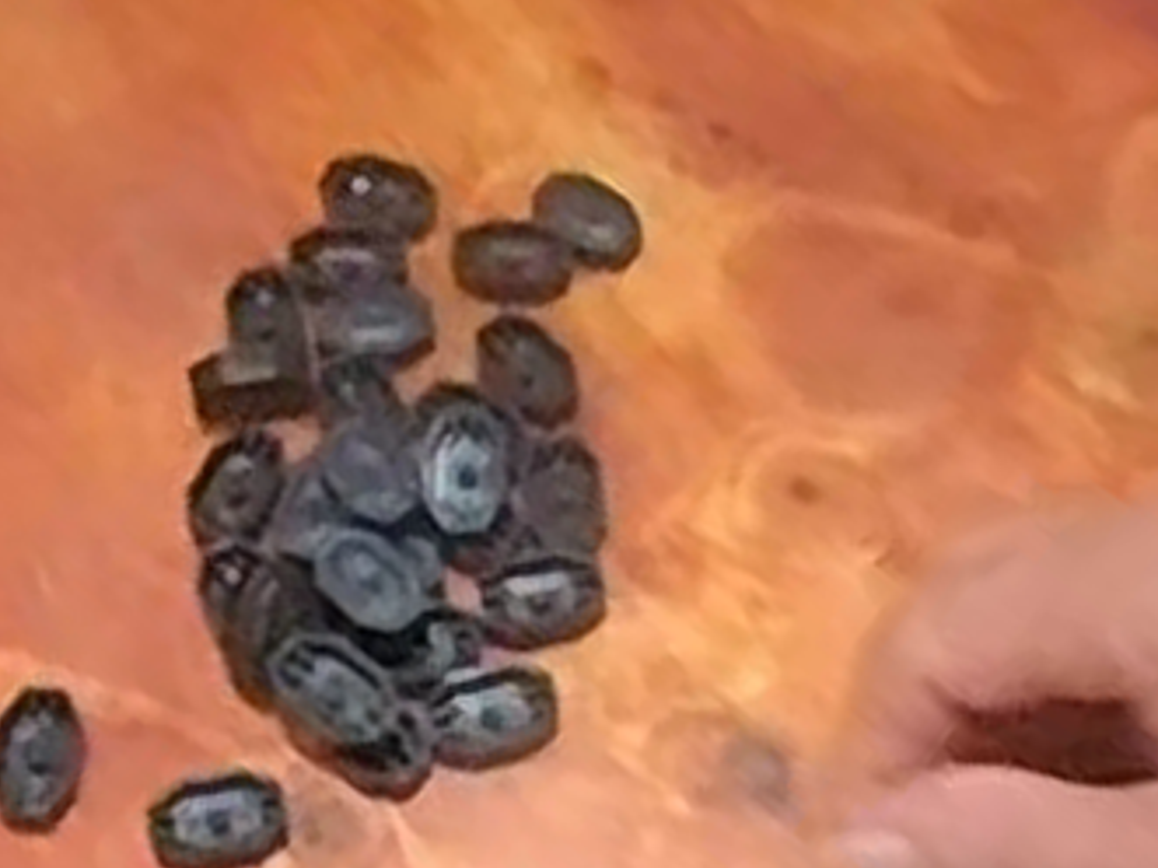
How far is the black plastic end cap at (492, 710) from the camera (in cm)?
41.2
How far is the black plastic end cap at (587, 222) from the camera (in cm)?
46.6
